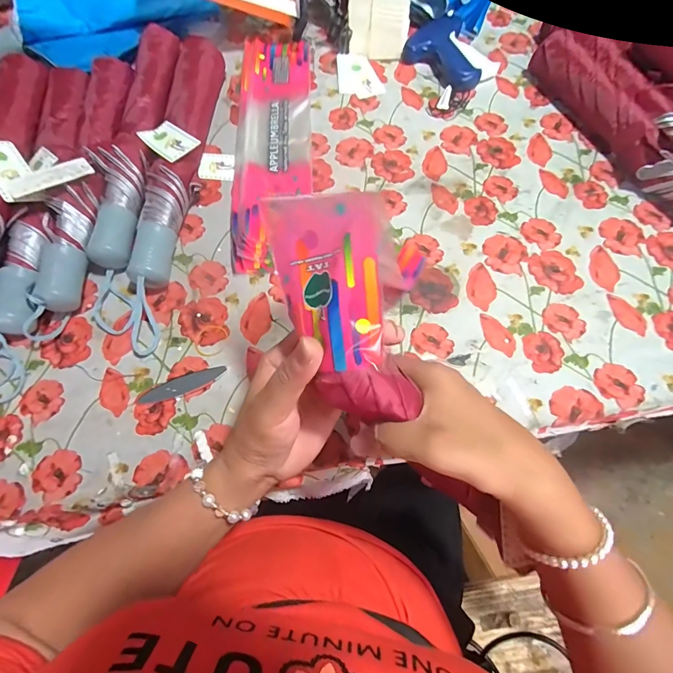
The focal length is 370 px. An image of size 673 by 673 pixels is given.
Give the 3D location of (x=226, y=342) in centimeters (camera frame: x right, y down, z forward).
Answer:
(-10.7, 0.6, 35.7)

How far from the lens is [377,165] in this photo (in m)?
0.447

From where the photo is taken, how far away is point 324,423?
0.261 m

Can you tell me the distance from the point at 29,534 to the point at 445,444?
37.4 cm

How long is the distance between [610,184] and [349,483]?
1.471 feet

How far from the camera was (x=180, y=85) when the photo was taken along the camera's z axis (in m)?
0.448

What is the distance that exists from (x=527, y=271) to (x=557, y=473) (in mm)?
242

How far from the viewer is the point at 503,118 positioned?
1.556 feet

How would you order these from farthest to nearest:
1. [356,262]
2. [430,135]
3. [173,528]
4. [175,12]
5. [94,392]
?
1. [175,12]
2. [430,135]
3. [94,392]
4. [173,528]
5. [356,262]

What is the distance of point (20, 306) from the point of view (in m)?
0.335

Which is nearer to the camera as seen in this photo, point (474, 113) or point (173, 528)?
point (173, 528)

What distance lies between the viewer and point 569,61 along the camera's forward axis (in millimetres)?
461

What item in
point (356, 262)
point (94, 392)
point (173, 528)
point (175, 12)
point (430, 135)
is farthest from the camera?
point (175, 12)

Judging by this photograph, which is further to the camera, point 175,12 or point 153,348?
point 175,12

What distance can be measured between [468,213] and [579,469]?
3.006 feet

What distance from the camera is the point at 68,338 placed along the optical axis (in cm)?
35.6

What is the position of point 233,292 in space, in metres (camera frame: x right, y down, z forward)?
(-0.107, -0.046, 0.379)

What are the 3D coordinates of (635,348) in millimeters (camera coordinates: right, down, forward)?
(285, 11, 356)

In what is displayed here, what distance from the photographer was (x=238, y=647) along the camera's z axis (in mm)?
177

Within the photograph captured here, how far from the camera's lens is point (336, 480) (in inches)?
14.05

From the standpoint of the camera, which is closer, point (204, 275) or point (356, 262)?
point (356, 262)

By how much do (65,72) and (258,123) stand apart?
246mm

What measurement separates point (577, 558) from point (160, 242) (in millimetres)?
411
